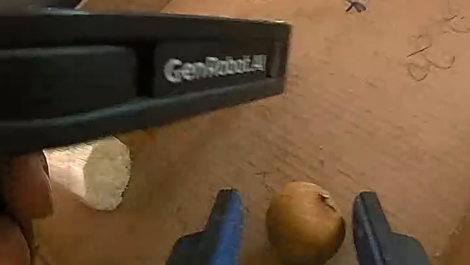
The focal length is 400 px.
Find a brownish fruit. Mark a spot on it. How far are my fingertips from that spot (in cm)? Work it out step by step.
Where the fingertips would meet: at (296, 209), depth ≈ 12.9 cm
Brownish fruit: at (305, 222), depth ≈ 12.5 cm
Forward = object depth − fingertip depth = 12.5 − 12.9 = -0.4 cm
Right of the fingertips ≈ 0.3 cm
Down from the fingertips ≈ 0.3 cm
Straight-line distance = √(forward² + right² + down²) = √((-0.4)² + 0.3² + 0.3²) = 0.6 cm
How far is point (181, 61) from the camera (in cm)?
6.7
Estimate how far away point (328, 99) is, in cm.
16.8
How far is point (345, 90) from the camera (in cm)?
16.9
